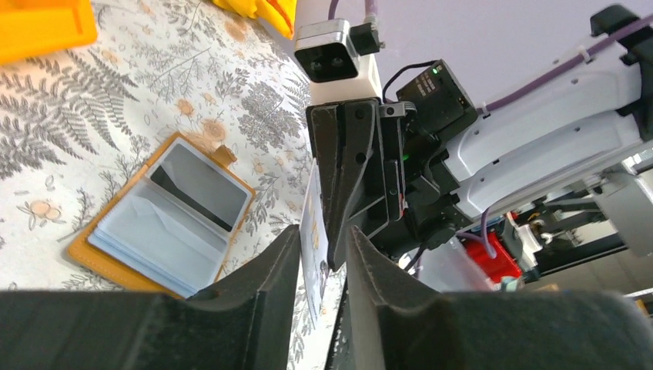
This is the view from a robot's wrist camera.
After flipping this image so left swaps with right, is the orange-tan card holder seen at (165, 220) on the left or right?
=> right
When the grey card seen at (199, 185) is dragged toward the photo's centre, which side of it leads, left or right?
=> right
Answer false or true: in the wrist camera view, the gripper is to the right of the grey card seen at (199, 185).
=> true
